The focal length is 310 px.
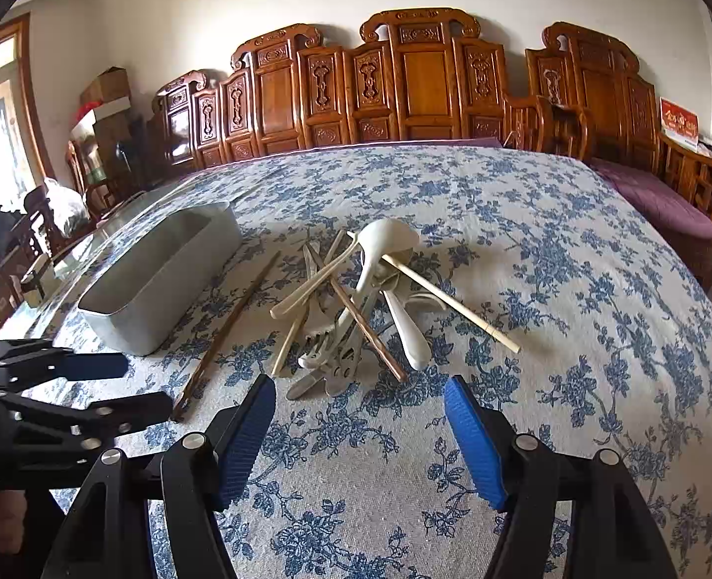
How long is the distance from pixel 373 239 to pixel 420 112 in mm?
1136

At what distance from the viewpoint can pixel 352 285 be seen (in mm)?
263

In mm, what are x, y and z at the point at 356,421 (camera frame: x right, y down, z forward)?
(0, 75, 163)

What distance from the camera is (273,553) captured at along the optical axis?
0.341 ft

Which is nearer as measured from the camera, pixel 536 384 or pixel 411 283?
pixel 536 384

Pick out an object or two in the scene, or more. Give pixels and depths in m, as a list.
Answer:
- single brown chopstick [223, 332]: 0.235 m
- table [560, 267]: 0.241 m
- carved wooden bench [411, 84]: 1.063 m
- grey metal tray [164, 277]: 0.238 m

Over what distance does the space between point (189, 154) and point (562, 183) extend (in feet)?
6.04

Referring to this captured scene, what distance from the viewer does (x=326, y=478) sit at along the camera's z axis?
13.7 centimetres

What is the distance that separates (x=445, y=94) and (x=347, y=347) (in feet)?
4.12

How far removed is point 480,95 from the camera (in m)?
1.00

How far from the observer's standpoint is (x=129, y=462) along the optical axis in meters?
0.06

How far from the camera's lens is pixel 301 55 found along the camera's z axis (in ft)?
3.62

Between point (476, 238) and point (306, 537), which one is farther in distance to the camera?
point (476, 238)

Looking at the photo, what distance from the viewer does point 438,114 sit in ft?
3.58

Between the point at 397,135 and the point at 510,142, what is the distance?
1.567 feet

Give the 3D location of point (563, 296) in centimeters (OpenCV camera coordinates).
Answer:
(17.3, 0.4, 21.3)

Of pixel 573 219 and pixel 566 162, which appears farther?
pixel 566 162

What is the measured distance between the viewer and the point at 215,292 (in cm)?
28.7
